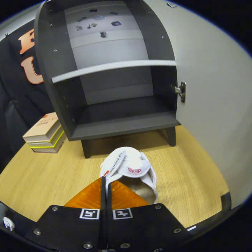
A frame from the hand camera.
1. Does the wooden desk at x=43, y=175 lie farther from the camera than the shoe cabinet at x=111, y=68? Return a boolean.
True
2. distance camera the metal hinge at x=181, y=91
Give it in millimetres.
267 mm.
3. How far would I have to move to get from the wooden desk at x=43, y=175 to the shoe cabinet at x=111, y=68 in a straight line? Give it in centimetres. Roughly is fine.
46 cm.
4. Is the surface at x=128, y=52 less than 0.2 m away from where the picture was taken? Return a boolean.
False
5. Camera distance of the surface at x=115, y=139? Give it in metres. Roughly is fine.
0.47 m.
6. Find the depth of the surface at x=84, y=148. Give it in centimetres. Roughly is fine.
37 cm.
